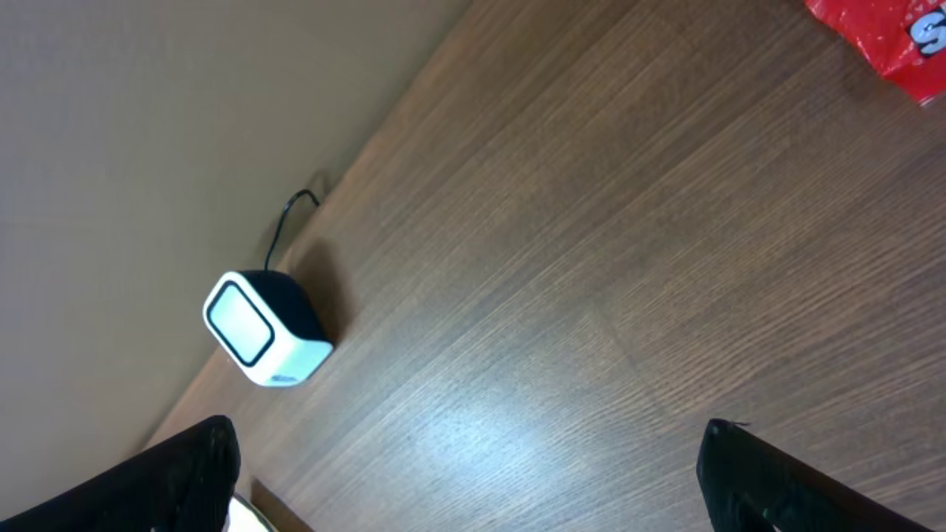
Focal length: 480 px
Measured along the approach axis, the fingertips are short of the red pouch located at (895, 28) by 21.7 centimeters.
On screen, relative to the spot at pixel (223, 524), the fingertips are higher.
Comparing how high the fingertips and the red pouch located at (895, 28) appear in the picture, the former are lower.
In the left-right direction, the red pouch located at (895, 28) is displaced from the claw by 22.9 centimeters right.
